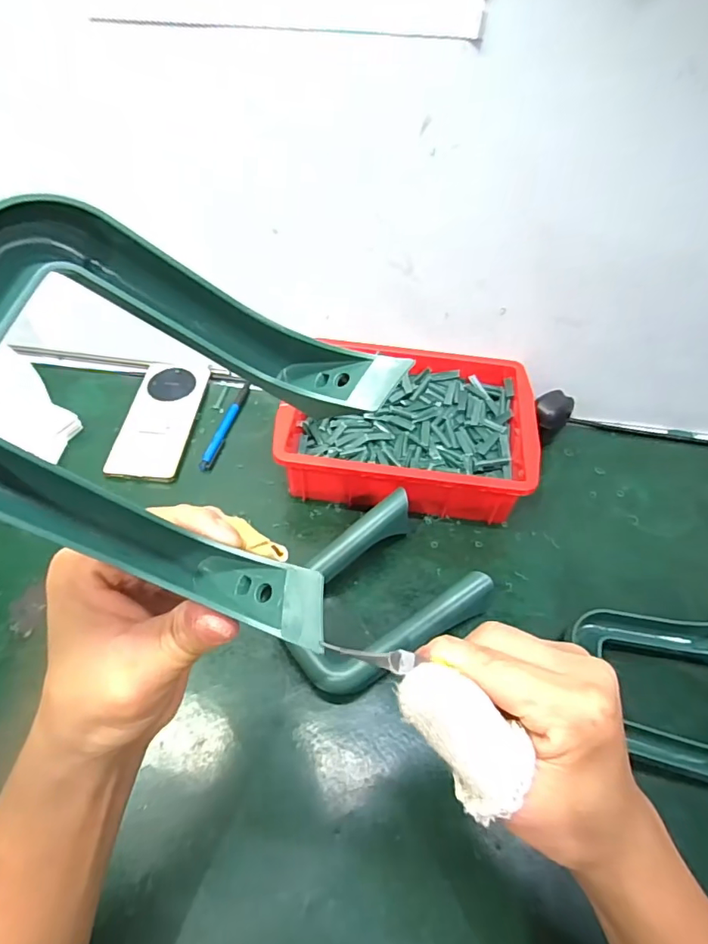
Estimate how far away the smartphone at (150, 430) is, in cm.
56.7
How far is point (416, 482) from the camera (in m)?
0.505
